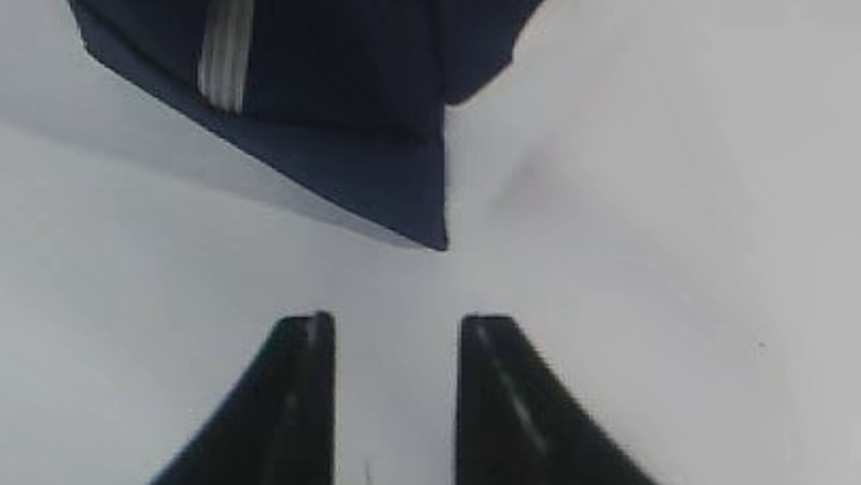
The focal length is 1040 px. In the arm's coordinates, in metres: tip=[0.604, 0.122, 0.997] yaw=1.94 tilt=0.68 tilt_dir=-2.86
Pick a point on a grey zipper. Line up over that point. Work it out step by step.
Grey zipper: pixel (222, 69)
Spot straight below the gripper: (336, 441)
Error right in the picture: about -0.035 m
Error up in the picture: about 0.097 m
Picture right, in the arm's axes = (cos(yaw), sin(yaw)) = (cos(1.94), sin(1.94)) = (-0.361, 0.933)
Picture up, in the arm's axes = (-sin(yaw), cos(yaw)) = (-0.933, -0.361)
Move = error right * picture right + error up * picture up = -0.035 * (-0.361, 0.933) + 0.097 * (-0.933, -0.361) = (-0.078, -0.068) m
Target = tip + move = (0.604, 0.122) + (-0.078, -0.068) = (0.526, 0.054) m
Length of the move = sqrt((-0.078)^2 + (-0.068)^2) = 0.103 m
Lined up to begin with (within 0.02 m)? 0.103 >= 0.02, so no
